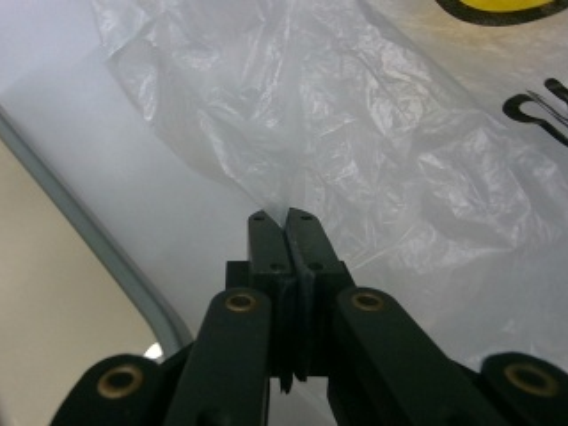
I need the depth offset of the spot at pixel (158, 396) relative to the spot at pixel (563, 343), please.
-97 mm.

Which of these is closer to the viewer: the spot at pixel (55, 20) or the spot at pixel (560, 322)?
The spot at pixel (560, 322).

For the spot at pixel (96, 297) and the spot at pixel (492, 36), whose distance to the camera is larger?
The spot at pixel (492, 36).

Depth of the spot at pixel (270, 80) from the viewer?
198 mm.

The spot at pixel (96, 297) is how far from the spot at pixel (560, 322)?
195 mm.

